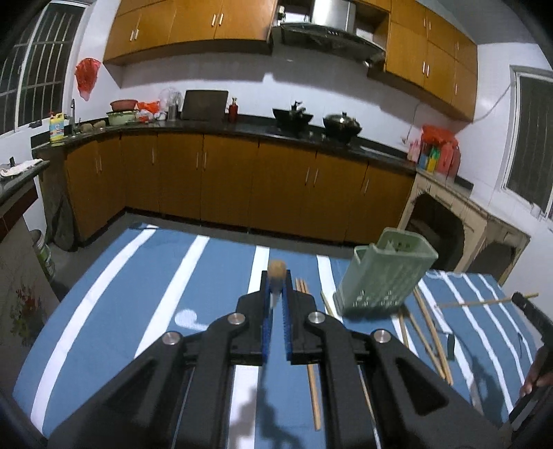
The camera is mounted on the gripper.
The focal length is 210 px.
In this image, the depth of the spot at column 241, row 384 is roughly 0.20 m.
In camera coordinates, the spot at column 167, row 135 has a depth of 1.25 m.
Relative to the spot at column 442, row 332, the spot at column 369, row 78 is further back by 1.17 m.
Of the spot at column 301, row 57 and the spot at column 302, row 399, the one nearer the lens is the spot at column 302, row 399.
The range from the camera to the spot at column 176, row 148 is 1.30 m.
The straight-line distance between the spot at column 241, row 384 and the spot at column 167, row 135 is 1.51 m.
distance from the spot at column 301, row 57 to the spot at column 176, row 148 is roughly 1.31 m
Measured point to point, the spot at column 302, row 399 and the spot at column 442, row 332 are 0.32 m apart.
